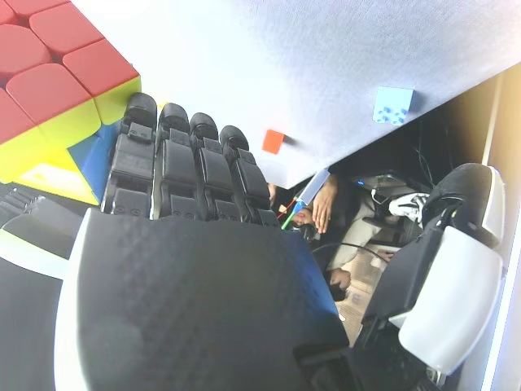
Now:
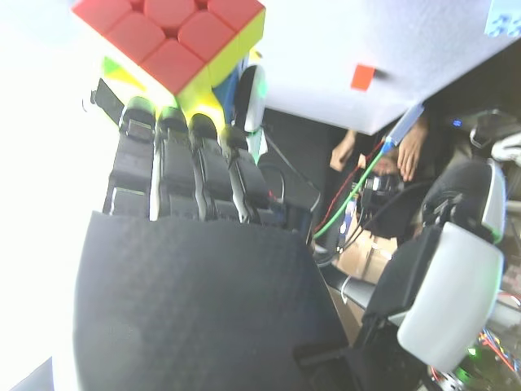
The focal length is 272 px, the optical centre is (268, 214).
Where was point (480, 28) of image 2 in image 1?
[370, 114]
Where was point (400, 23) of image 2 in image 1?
[302, 100]
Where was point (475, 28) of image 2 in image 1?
[365, 113]
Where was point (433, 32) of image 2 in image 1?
[331, 111]
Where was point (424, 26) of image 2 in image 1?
[323, 105]
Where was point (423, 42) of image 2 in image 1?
[324, 119]
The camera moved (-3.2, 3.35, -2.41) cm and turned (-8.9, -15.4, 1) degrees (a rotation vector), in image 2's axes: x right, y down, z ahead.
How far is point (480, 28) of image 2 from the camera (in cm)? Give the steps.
In image 1: (370, 114)
Lens distortion: too large to triangulate
Depth by eye: about 28.8 cm
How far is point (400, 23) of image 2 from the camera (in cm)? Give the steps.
In image 1: (302, 100)
Lens distortion: too large to triangulate
Depth by eye: about 32.2 cm
